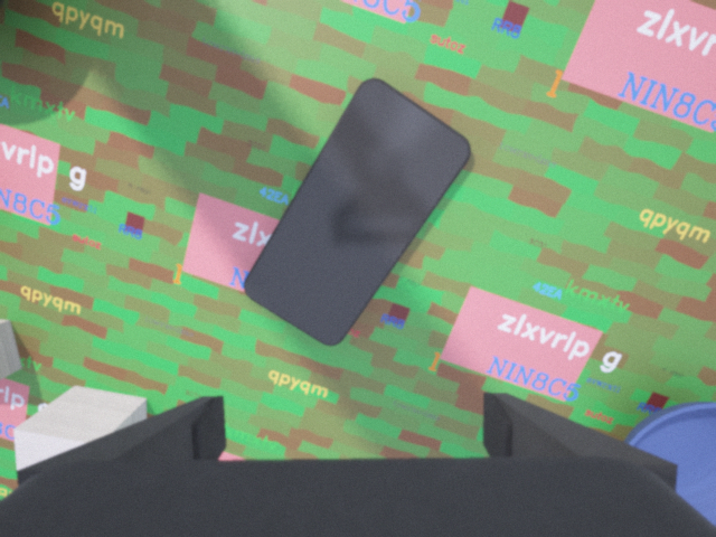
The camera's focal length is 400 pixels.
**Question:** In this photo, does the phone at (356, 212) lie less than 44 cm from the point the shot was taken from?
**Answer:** Yes.

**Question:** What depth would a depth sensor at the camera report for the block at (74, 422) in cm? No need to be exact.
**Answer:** 25

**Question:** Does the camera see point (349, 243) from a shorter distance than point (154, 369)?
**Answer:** Yes.

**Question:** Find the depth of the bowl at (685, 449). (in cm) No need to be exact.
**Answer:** 26

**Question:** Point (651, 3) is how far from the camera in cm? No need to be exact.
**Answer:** 20

